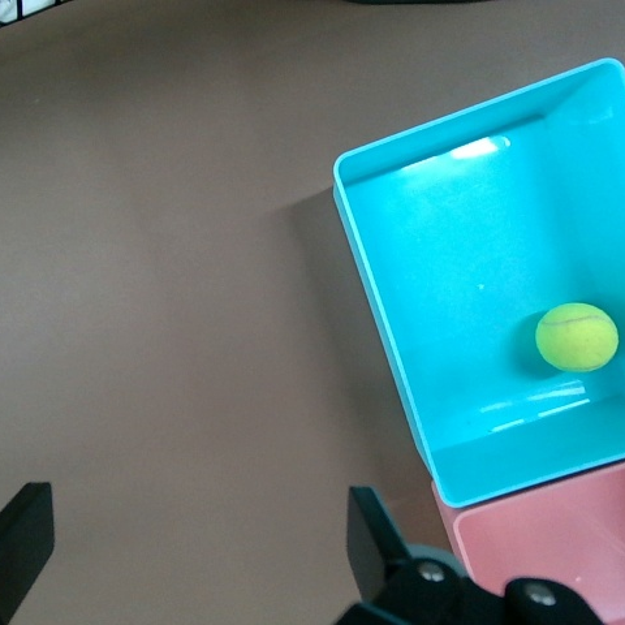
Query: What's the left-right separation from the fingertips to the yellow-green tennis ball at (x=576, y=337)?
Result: right 32.2 cm
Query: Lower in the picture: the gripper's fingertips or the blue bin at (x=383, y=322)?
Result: the gripper's fingertips
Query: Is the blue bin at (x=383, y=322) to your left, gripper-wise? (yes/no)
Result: no
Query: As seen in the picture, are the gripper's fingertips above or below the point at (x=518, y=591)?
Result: above
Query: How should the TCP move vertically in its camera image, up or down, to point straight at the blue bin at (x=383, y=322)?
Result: up
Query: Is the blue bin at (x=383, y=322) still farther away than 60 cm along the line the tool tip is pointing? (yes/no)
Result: no
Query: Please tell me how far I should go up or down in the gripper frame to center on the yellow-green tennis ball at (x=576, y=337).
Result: up 0.4 cm
